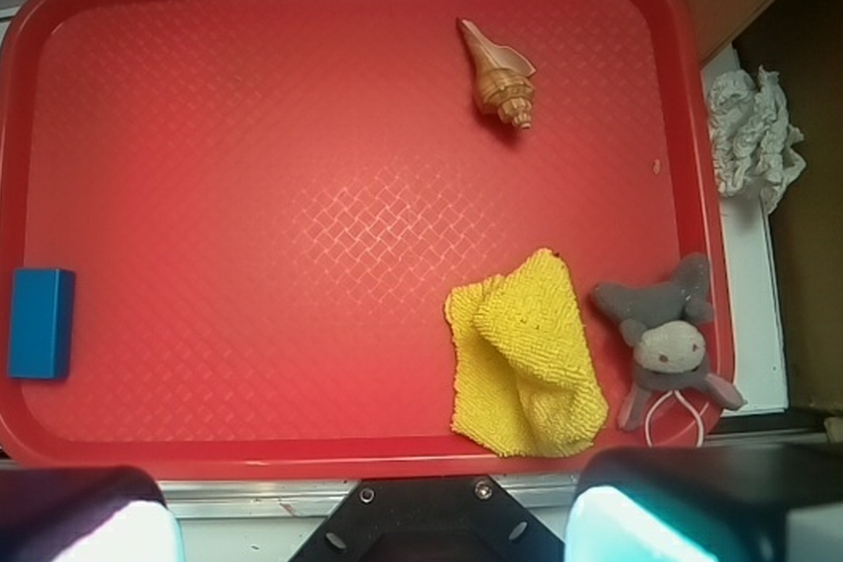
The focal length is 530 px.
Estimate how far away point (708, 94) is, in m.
0.29
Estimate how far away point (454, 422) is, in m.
0.28
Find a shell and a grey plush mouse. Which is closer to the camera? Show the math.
Shell: at (497, 75), depth ≈ 28.1 cm
Grey plush mouse: at (664, 339), depth ≈ 24.7 cm
Depths: 24.7 < 28.1
Closer to the camera: grey plush mouse
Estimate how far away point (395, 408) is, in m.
0.28
